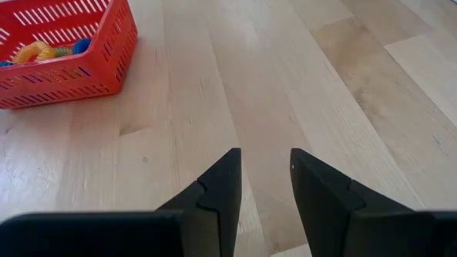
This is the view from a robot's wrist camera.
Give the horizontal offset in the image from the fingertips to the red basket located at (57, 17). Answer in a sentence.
To be in line with the red basket, the fingertips should slide 21.1 centimetres to the left.
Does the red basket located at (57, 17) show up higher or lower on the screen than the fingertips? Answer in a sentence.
The red basket located at (57, 17) is higher in the camera image.
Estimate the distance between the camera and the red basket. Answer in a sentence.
Relative to the camera, the red basket sits at a depth of 26.4 centimetres.
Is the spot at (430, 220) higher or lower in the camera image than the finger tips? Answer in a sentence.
The spot at (430, 220) is lower in the camera image.
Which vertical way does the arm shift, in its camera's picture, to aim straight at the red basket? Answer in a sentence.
In image space, the end effector points at the red basket after moving up.
